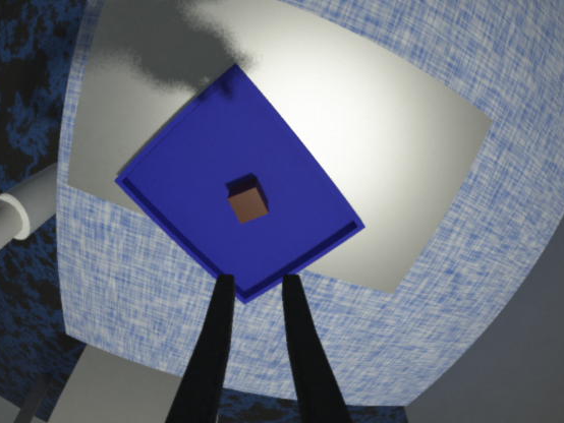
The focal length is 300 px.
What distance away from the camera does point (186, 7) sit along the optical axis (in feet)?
0.93

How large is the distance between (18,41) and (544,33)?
1715 mm

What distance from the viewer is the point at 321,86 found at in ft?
1.10

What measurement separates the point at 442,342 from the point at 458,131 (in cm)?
46.5

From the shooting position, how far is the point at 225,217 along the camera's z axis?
40.2 centimetres

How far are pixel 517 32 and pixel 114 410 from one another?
1.65 m

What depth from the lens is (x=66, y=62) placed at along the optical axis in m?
0.89

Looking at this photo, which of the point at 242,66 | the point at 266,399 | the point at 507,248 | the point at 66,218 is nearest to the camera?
the point at 242,66

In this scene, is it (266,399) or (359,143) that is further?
(266,399)

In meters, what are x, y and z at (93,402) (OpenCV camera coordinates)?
(-0.768, 0.817, 0.912)

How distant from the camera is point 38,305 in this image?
1.46m

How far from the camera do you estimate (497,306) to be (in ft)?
1.77

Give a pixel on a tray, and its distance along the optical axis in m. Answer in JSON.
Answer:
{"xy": [227, 160], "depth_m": 0.367}

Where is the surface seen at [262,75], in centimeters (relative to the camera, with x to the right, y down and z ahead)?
(-2.1, -15.8, 32.7)

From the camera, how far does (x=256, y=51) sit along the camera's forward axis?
31.4 centimetres

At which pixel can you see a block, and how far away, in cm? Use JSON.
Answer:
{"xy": [248, 200], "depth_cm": 35.2}

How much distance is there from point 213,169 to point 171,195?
0.07m

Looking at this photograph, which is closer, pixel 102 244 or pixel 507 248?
pixel 102 244

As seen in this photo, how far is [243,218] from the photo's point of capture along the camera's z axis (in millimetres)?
362
